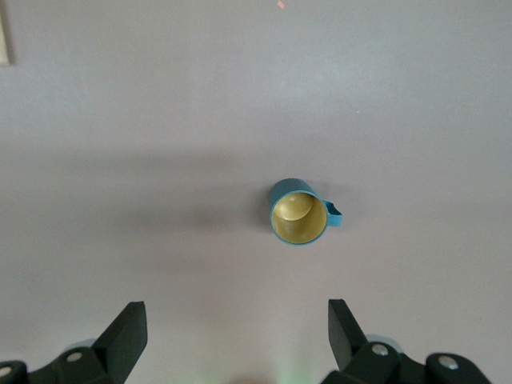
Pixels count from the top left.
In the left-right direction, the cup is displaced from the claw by 86 millimeters right.
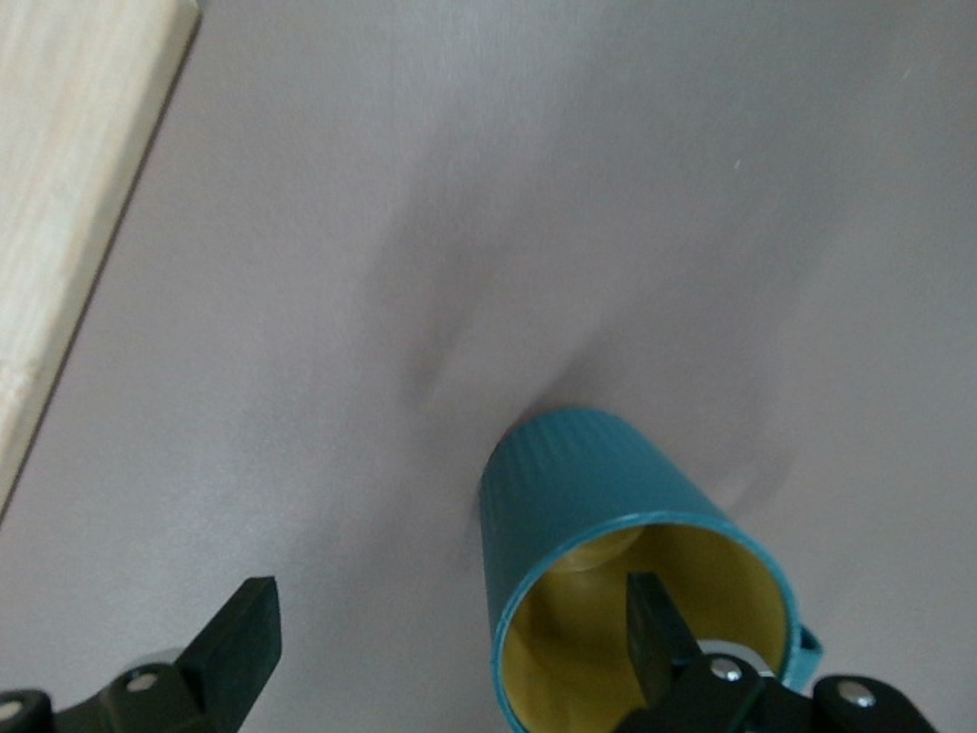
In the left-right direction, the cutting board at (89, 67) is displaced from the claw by 109 millimeters left.
